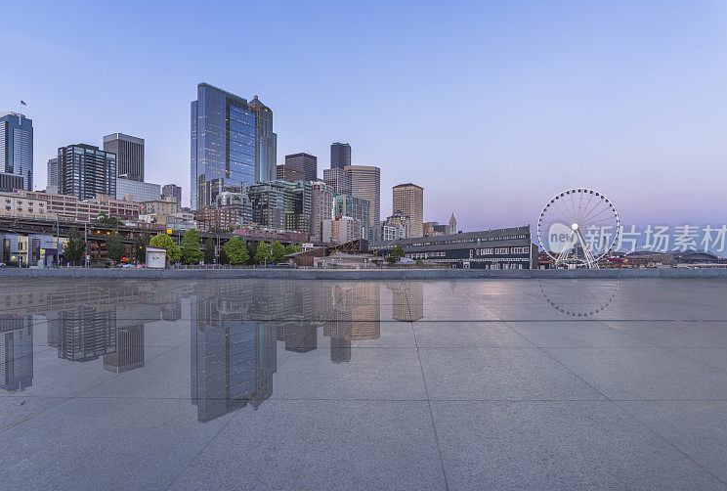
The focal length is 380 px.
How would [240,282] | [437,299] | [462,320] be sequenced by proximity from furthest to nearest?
[240,282] > [437,299] > [462,320]

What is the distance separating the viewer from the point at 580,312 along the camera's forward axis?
12.9 metres

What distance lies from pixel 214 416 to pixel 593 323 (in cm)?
1051

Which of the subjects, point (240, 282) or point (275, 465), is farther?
point (240, 282)

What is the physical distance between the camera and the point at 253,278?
103 feet

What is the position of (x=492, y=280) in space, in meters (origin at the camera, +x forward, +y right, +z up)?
(29.94, 10.31, -2.80)

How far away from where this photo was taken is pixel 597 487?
11.4 ft

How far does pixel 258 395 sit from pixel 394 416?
2056 mm

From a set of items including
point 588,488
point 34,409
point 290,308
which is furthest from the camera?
point 290,308

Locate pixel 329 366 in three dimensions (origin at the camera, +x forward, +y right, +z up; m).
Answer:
(6.98, -0.61, -2.21)

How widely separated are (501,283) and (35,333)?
24925mm

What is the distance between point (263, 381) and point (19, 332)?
8.28 meters

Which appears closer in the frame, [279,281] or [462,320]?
[462,320]

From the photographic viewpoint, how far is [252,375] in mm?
6551

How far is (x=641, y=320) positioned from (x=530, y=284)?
1512 centimetres

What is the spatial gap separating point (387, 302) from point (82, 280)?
28038 millimetres

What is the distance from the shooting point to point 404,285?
25610mm

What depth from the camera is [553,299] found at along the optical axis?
54.4 ft

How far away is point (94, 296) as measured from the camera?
1783cm

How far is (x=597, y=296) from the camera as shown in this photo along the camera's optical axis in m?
17.6

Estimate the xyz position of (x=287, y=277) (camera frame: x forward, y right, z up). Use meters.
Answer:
(30.74, -6.08, -2.59)

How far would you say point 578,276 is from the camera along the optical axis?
104ft

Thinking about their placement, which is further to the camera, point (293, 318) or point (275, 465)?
point (293, 318)
